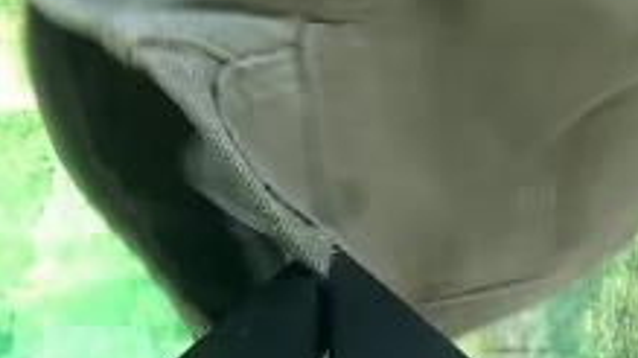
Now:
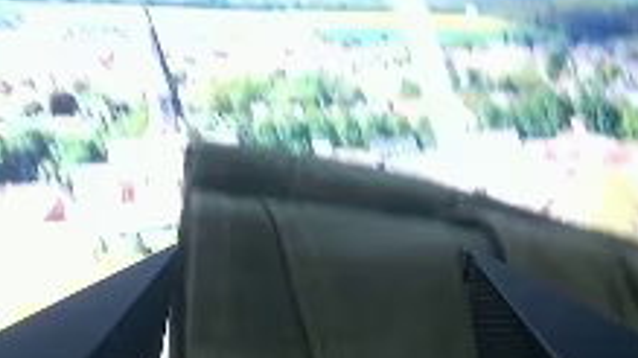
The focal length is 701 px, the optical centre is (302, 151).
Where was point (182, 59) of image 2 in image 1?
out of view
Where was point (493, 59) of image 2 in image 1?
out of view
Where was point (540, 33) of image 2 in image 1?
out of view
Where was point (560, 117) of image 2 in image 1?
out of view
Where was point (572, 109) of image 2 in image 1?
out of view
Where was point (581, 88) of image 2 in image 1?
out of view
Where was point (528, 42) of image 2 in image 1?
out of view
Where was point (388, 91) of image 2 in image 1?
out of view
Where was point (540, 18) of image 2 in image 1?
out of view
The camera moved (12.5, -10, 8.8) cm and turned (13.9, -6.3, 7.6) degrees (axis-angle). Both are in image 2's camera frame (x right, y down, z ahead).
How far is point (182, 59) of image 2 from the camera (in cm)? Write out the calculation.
In image 1: out of view, so can't triangulate
Depth ~ 36.1 cm
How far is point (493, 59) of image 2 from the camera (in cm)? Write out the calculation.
In image 1: out of view, so can't triangulate
Depth ~ 46.6 cm
